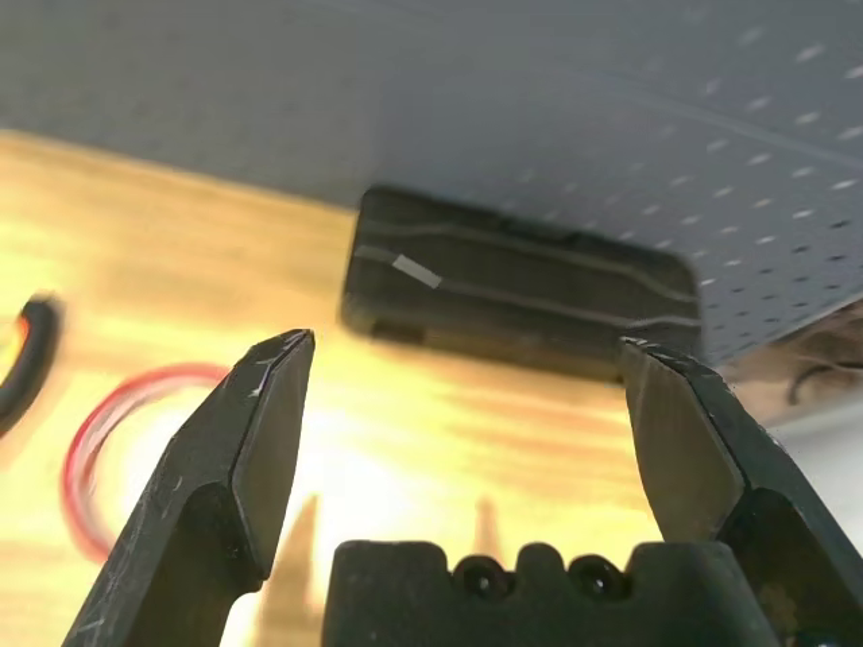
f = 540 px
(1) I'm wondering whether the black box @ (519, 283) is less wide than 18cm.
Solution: Yes.
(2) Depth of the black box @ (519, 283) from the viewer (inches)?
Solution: 11.0in.
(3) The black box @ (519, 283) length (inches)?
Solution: 7.6in.
